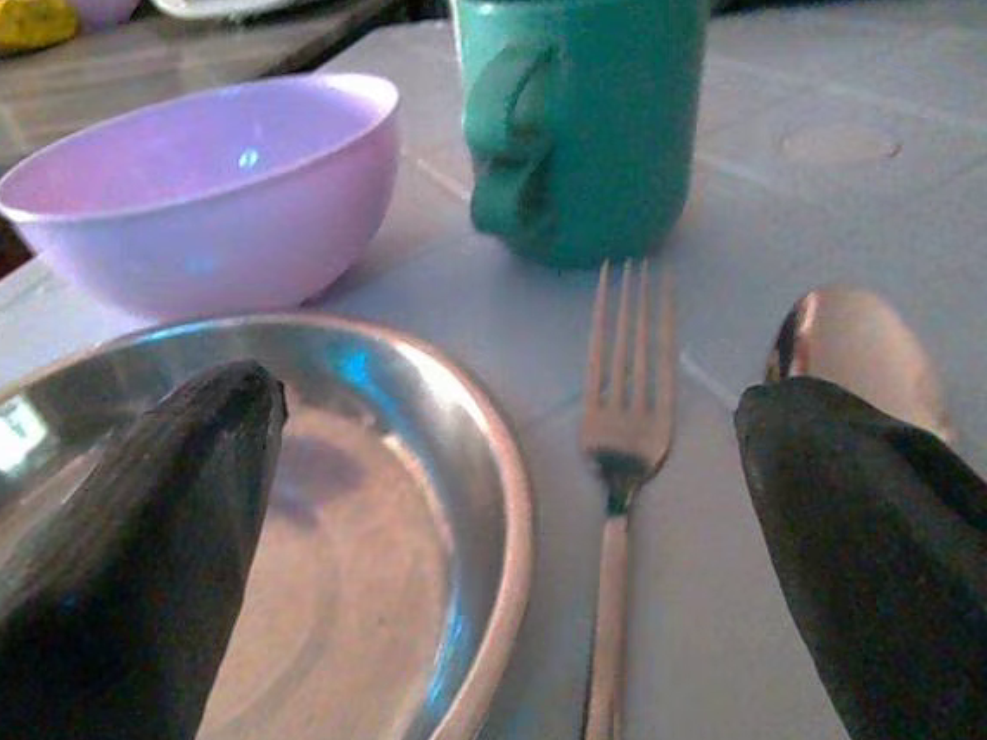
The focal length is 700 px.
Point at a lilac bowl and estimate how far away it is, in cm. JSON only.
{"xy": [229, 201], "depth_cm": 18.9}
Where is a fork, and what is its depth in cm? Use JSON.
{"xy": [628, 405], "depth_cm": 18.1}
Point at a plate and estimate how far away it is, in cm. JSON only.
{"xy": [389, 583], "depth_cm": 14.7}
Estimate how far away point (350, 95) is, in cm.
28.0
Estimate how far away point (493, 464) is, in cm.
13.9
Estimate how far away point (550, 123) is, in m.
0.200
